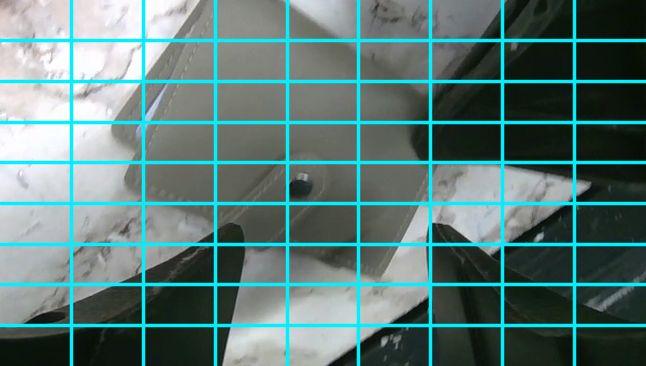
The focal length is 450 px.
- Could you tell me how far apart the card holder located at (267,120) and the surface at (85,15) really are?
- 6.7 cm
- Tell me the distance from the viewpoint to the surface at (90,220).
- 16.8 cm
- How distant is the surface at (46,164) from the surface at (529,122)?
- 16.1 cm
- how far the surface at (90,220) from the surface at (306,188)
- 7.8 cm
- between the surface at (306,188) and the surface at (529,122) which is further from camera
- the surface at (306,188)
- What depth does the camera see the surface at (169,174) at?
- 16.6 cm
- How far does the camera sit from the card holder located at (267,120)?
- 16.7 cm
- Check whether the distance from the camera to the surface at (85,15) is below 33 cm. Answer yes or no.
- yes
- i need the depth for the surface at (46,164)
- 16.1 cm
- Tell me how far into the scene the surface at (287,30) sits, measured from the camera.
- 16.3 cm
